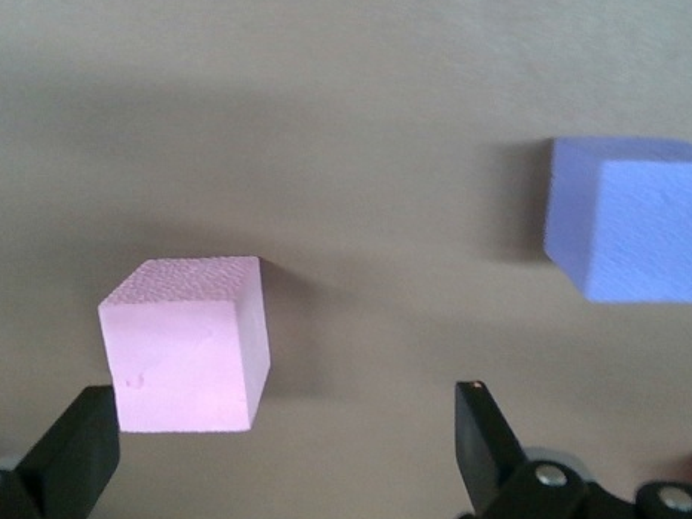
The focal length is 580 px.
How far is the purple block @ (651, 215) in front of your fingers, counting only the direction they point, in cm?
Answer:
6 cm
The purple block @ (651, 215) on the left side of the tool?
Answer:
No
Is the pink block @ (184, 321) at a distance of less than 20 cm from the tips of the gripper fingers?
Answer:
Yes
